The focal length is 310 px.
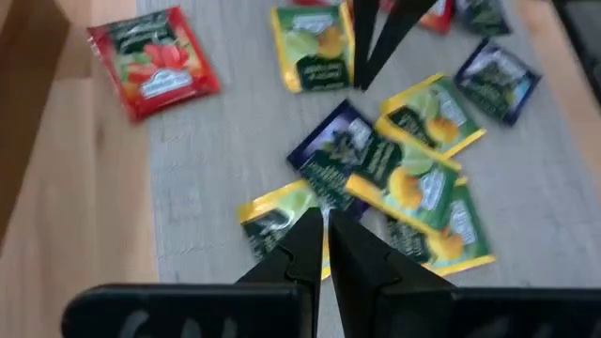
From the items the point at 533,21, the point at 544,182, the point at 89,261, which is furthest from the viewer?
the point at 533,21

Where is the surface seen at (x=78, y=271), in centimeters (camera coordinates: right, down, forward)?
(-12.8, 5.7, 17.1)

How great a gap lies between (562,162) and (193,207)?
1.020 ft

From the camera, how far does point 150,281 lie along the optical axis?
177 mm

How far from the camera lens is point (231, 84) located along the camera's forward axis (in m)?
0.223

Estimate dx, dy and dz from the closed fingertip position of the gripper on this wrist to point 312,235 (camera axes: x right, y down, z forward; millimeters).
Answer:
(-8, -2, -28)

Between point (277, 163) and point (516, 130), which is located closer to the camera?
point (277, 163)

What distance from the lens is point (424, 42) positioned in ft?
0.898

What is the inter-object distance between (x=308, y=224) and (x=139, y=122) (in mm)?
166

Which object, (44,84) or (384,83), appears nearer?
(44,84)

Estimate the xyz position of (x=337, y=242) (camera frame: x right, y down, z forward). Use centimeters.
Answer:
(1.0, 2.1, 8.9)

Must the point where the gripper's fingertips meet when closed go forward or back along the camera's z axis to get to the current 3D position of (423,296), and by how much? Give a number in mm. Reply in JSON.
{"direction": "back", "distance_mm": 65}

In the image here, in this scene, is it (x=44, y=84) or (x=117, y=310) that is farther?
(x=44, y=84)

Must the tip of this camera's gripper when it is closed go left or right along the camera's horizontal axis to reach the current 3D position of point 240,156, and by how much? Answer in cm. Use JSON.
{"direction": "left", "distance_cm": 5.3}

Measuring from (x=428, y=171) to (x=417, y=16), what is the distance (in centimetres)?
11.1

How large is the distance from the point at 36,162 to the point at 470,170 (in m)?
0.304

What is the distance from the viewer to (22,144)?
0.580 ft

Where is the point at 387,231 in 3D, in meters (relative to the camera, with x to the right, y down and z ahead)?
(0.059, 0.042, 0.214)

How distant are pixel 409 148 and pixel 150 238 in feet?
0.623

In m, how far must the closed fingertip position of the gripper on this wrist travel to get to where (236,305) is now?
0.077

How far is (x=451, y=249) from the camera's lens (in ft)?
0.715

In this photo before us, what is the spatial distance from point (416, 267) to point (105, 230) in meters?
0.183

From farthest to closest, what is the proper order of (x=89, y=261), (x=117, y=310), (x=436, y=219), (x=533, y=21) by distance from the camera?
(x=533, y=21) → (x=436, y=219) → (x=89, y=261) → (x=117, y=310)

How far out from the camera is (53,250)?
172 millimetres

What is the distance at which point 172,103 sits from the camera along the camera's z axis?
0.208 meters

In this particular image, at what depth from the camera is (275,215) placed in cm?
20.1

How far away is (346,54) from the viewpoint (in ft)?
0.821
